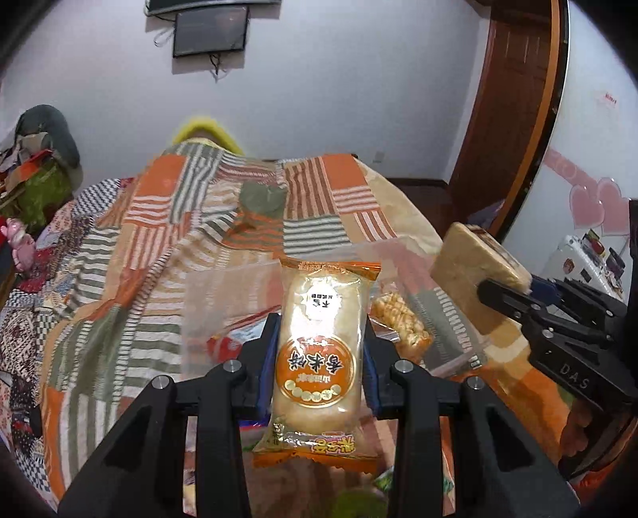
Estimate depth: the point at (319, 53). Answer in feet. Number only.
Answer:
3.5
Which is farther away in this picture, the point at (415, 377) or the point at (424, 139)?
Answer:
point at (424, 139)
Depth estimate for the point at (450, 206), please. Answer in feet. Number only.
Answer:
6.1
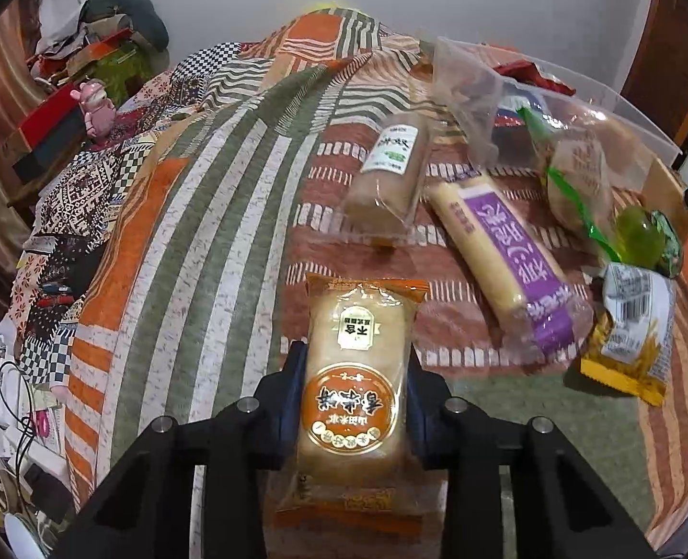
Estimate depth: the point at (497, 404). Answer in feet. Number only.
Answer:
0.4
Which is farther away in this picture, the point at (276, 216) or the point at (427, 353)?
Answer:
point at (276, 216)
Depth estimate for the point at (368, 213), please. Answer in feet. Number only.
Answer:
0.5
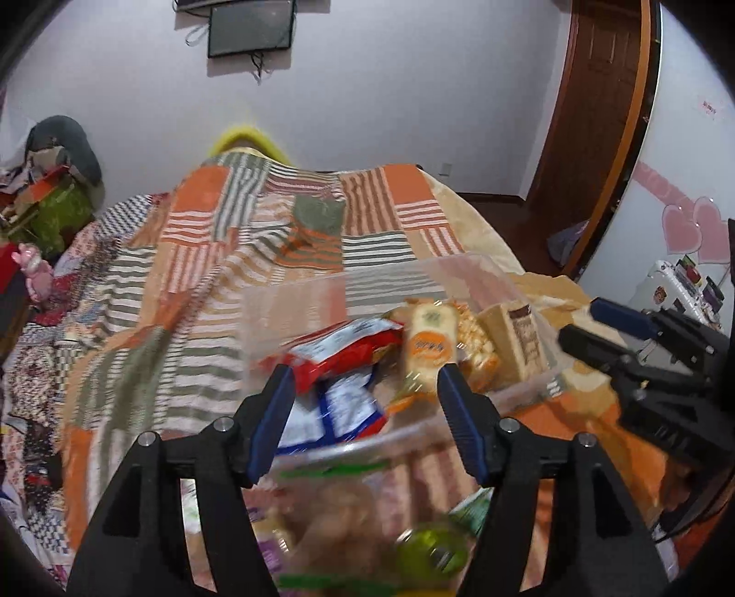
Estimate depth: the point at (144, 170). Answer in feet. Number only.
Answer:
3.4
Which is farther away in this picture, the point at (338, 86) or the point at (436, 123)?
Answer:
point at (436, 123)
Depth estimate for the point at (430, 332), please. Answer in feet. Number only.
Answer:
0.7
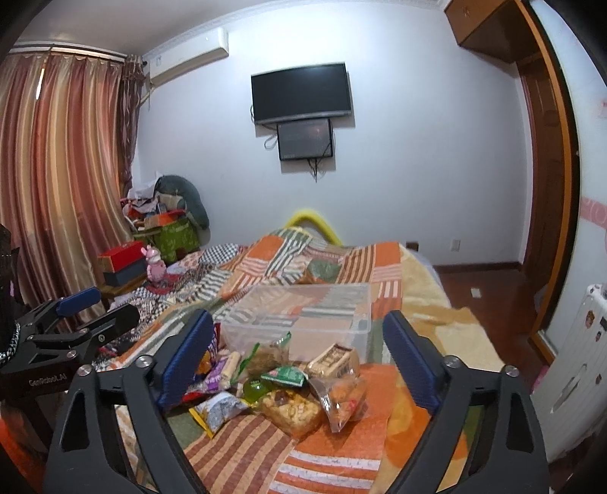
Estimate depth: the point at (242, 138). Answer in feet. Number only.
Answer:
5.5
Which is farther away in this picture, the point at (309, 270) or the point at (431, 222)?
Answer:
point at (431, 222)
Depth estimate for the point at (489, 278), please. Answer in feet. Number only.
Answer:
4.9
